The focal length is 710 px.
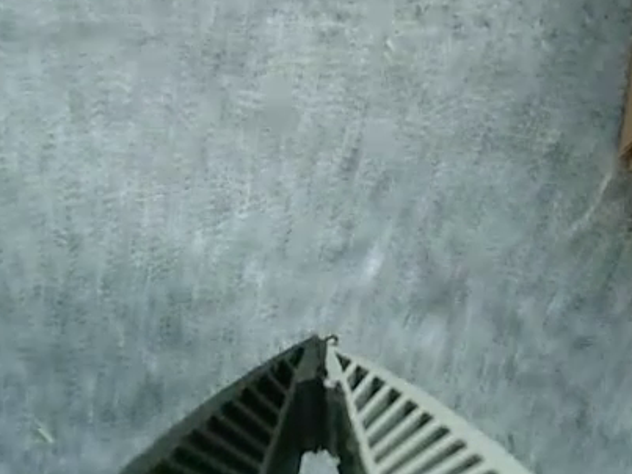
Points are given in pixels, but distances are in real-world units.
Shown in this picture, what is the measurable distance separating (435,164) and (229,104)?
0.181 ft

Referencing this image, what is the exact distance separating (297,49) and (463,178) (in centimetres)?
5.6

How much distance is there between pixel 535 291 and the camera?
0.176 m

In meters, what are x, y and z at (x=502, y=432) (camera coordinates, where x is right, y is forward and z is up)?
(0.044, 0.163, -0.046)

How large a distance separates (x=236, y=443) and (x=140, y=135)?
0.097m

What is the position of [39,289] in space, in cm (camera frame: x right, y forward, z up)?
(-6.1, 16.1, -1.2)

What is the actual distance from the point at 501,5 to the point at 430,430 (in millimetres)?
146

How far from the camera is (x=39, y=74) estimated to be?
17.9cm

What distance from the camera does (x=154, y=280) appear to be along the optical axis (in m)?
0.165

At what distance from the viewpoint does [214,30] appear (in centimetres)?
19.0

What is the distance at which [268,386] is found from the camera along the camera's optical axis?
117 millimetres

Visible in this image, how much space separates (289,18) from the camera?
0.194 m

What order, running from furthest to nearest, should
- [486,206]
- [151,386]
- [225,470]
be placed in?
[486,206] > [151,386] > [225,470]

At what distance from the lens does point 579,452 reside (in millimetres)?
163

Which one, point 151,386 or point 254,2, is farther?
point 254,2

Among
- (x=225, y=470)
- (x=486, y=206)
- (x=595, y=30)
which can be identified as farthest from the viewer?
(x=595, y=30)

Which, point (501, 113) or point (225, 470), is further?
point (501, 113)

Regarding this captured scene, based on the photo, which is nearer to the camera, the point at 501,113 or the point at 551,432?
the point at 551,432

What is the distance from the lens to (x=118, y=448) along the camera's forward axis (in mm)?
152

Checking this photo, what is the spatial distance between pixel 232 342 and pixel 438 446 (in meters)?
0.074

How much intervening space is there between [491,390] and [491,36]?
0.329 ft

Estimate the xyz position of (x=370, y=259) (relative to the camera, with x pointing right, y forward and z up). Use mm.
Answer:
(13, 173, -6)

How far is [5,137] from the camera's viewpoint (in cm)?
17.3
